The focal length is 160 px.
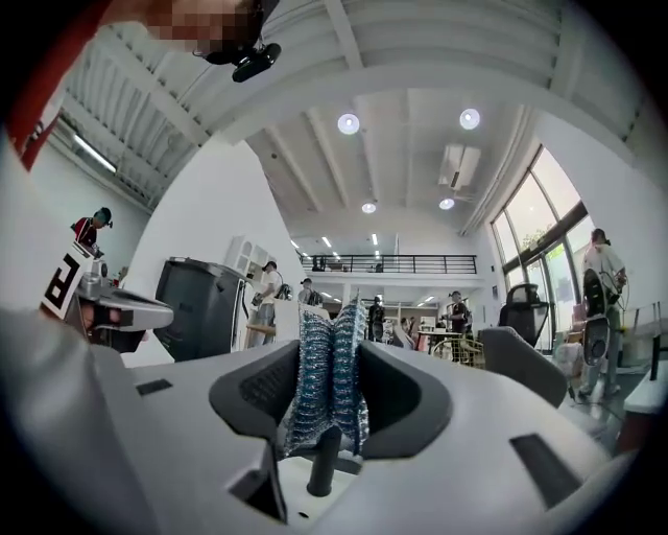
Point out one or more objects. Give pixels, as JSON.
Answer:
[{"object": "scrubber", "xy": [328, 371]}]

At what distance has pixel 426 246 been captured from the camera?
18.022 feet

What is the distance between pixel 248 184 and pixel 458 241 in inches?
269.26

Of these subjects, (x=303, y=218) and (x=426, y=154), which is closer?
(x=426, y=154)

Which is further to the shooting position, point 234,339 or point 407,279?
point 407,279

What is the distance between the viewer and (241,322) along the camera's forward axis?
3.743ft

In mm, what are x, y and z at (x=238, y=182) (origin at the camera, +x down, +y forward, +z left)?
(-1455, 2299, 1658)

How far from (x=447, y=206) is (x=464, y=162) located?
1.524 metres

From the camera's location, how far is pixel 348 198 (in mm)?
6576

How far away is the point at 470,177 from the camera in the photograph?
3379mm

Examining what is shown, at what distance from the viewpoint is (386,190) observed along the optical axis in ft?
18.489

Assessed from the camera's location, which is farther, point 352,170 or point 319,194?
point 319,194

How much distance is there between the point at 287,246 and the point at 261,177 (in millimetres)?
1686

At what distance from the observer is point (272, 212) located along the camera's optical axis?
329.1 centimetres

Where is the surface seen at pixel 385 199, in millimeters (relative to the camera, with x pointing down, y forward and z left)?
(-2755, 6004, -2093)

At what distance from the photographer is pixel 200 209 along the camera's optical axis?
1.661m

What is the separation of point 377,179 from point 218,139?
5.345m

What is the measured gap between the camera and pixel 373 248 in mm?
7010
